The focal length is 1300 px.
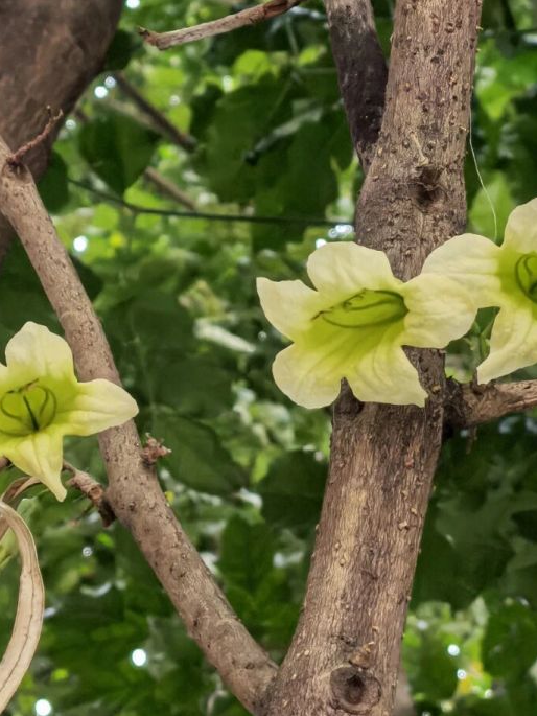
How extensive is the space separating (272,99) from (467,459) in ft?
2.70

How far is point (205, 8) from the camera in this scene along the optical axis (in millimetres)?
4056

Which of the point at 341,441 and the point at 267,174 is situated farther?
the point at 267,174

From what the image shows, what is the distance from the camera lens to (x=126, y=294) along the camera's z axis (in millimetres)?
2347

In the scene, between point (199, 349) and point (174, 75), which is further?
point (174, 75)

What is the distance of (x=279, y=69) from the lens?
258 cm

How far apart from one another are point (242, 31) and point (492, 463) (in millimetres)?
944

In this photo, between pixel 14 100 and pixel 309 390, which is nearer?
pixel 309 390

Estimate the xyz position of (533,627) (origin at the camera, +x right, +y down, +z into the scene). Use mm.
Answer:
(474, 483, 2326)

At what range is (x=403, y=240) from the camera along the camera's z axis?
41.9 inches

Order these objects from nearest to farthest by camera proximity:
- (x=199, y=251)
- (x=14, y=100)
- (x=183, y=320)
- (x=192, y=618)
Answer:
1. (x=192, y=618)
2. (x=14, y=100)
3. (x=183, y=320)
4. (x=199, y=251)

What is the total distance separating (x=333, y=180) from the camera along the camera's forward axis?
2.40 metres

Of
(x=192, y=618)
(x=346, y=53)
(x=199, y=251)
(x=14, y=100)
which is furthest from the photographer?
(x=199, y=251)

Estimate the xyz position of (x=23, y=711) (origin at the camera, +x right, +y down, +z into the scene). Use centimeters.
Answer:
(-71, 103, 372)

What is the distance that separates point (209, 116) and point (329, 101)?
305 mm

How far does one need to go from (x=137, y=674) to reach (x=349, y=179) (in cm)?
224

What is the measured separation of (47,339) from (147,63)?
3.80m

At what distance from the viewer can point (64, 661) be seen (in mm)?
1968

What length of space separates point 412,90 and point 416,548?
390 mm

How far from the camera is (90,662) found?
77.1 inches

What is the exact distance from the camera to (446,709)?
2.51 metres

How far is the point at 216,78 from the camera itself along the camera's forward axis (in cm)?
379

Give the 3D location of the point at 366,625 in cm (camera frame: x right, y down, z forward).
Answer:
(7, 19, 91)
